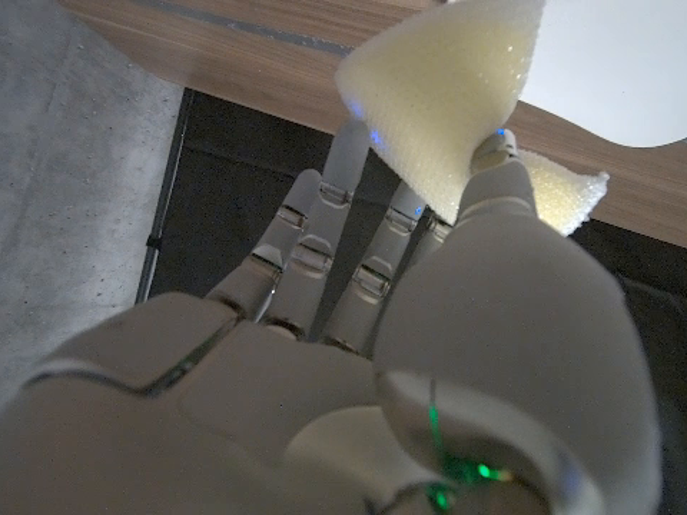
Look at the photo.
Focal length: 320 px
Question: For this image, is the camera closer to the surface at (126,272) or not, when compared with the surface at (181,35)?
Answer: no

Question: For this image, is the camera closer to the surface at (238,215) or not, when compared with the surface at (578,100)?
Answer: no

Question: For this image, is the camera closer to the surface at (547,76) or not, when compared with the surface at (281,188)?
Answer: yes

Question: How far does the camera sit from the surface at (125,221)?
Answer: about 0.790 metres

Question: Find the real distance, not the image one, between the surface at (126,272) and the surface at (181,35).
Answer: about 0.578 metres

